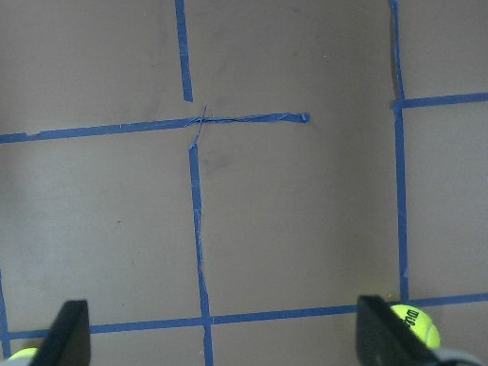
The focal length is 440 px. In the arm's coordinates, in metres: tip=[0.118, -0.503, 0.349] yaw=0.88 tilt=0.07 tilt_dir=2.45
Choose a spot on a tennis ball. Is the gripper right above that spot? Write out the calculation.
Tennis ball: pixel (417, 321)
Where the gripper would land: (200, 190)
Offset right in the picture ≈ 0.235 m
Offset up in the picture ≈ -0.146 m
Picture right, in the arm's axes = (cos(yaw), sin(yaw)) = (cos(0.88), sin(0.88)) = (0.637, 0.771)
Picture up, in the arm's axes = (-sin(yaw), cos(yaw)) = (-0.771, 0.637)
Move = offset right × picture right + offset up × picture up = 0.235 × (0.637, 0.771) + (-0.146) × (-0.771, 0.637) = (0.262, 0.088) m
Target = tip + move = (0.118, -0.503) + (0.262, 0.088) = (0.380, -0.415) m
Length of the move = √(0.262² + 0.088²) = 0.276 m
Lined up (within 0.02 m)? 0.276 ≥ 0.02, so no
